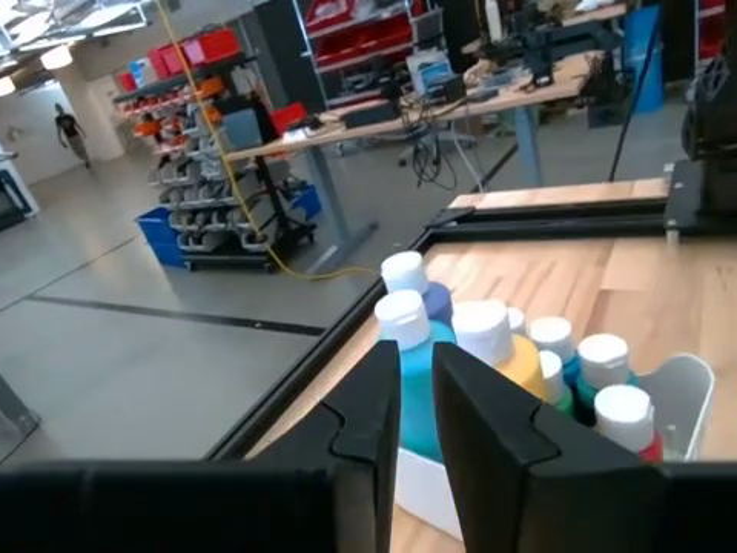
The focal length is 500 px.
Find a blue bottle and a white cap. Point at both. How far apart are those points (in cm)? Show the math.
Blue bottle: pixel (410, 329), depth ≈ 26.8 cm
White cap: pixel (622, 401), depth ≈ 25.0 cm
Difference across the image ≈ 11.2 cm
Depth difference = 26.8 − 25.0 = 1.8 cm
Distance = √(difference across the image² + depth difference²) = √(11.2² + 1.8²) = 11.3 cm
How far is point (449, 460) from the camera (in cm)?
9.3
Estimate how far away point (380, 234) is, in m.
3.188
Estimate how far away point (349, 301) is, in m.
2.516
